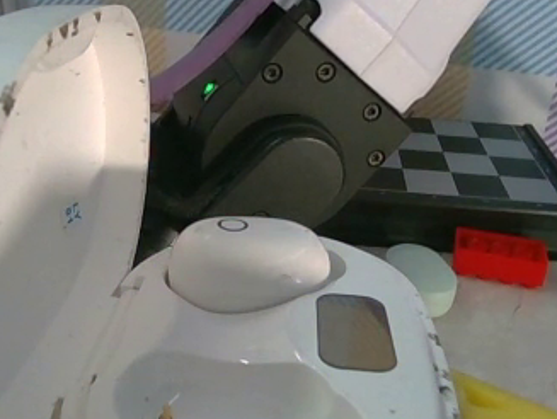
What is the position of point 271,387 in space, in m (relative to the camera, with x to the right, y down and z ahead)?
(-0.001, 0.017, 0.067)

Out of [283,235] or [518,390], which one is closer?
[283,235]

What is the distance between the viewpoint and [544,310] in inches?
18.45

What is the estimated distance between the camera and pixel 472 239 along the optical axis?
1.650ft

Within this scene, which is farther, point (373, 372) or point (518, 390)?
point (518, 390)

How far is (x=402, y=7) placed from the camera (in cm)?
20.7

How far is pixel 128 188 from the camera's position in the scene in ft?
0.31

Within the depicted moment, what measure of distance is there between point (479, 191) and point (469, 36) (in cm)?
23.7

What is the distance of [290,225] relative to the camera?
0.299 ft

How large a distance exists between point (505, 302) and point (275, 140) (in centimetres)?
32.7

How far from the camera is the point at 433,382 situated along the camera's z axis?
0.228ft

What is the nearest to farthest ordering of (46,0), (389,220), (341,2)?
(341,2), (389,220), (46,0)

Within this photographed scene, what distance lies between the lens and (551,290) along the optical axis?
490mm

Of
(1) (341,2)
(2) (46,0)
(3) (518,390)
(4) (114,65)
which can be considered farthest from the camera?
(2) (46,0)

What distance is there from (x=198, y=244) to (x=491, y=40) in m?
0.67

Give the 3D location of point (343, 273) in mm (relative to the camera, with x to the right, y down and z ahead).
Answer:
(8, 8, 89)

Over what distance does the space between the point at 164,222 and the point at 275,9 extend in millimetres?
78

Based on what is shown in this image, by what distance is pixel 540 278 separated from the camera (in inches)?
19.04

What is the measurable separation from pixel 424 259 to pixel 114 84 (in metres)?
0.41

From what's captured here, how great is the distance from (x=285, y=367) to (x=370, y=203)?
44.9 cm

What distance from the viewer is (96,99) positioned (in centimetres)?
8.4

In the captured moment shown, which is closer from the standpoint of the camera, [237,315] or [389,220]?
[237,315]

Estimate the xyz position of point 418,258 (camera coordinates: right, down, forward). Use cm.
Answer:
(9.7, 3.3, 47.3)
